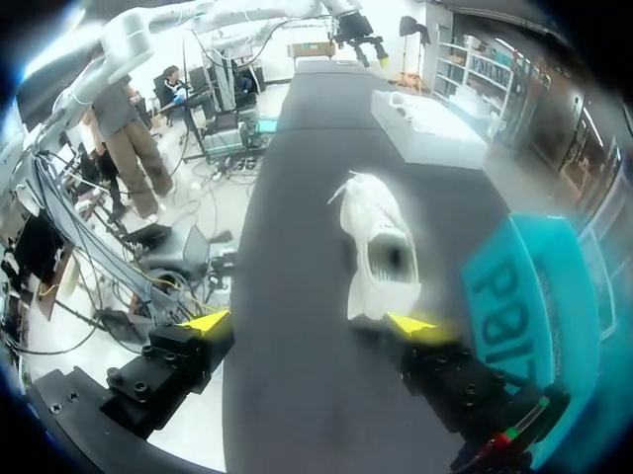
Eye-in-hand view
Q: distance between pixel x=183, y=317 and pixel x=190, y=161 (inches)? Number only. 75.6
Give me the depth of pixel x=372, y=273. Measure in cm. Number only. 23.3
